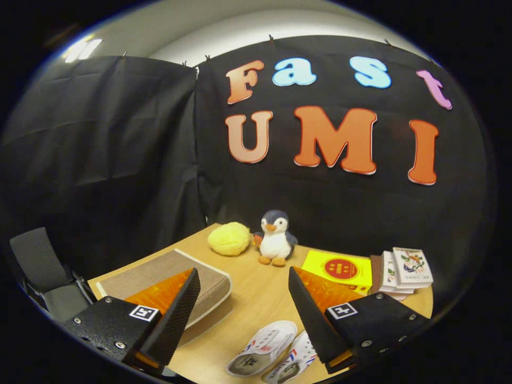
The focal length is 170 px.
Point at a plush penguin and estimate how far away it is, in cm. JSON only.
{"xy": [274, 237], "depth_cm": 61.6}
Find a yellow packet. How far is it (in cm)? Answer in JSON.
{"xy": [338, 270], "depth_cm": 47.3}
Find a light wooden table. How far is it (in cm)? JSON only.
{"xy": [259, 304], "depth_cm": 40.1}
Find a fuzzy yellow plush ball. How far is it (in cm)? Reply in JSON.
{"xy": [230, 238], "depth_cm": 64.1}
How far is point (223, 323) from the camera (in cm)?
32.9
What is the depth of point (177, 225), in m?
1.088
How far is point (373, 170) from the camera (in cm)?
58.0
